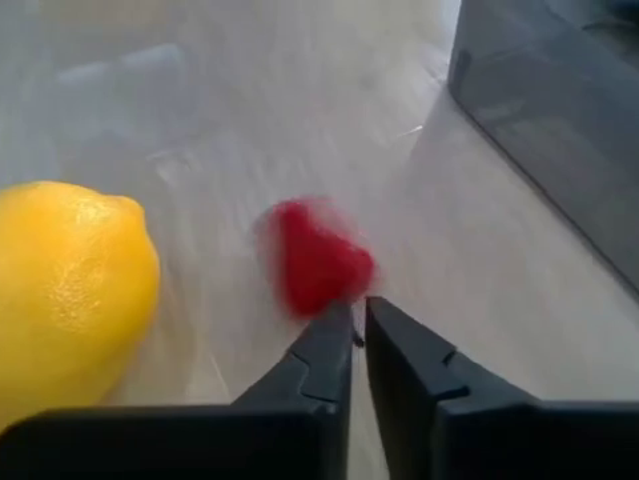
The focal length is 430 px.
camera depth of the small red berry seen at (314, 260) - 12 cm
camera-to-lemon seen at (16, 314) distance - 9 cm
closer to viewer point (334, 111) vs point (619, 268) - point (619, 268)
